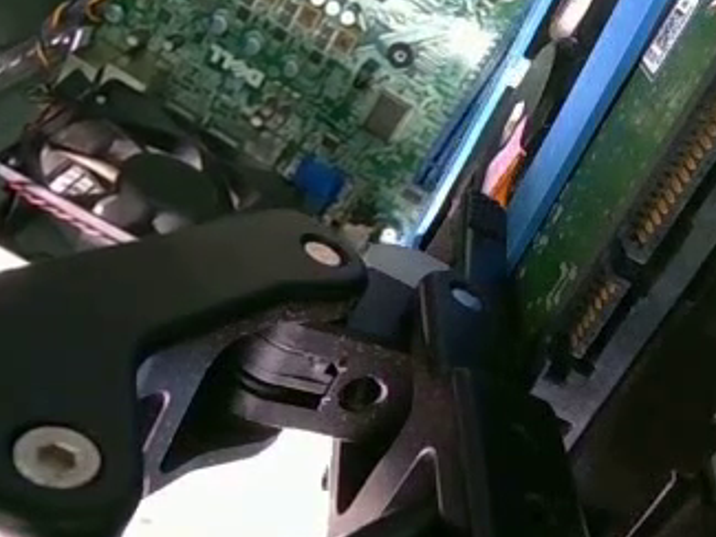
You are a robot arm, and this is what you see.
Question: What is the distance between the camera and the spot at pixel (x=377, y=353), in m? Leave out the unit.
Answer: 0.112

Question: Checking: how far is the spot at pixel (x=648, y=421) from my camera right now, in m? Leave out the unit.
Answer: 0.112

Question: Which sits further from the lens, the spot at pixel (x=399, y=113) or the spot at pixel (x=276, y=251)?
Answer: spot at pixel (x=399, y=113)

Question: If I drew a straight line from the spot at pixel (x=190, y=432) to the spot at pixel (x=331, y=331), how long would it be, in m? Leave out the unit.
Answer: 0.021

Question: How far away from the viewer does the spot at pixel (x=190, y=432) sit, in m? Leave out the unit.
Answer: 0.104

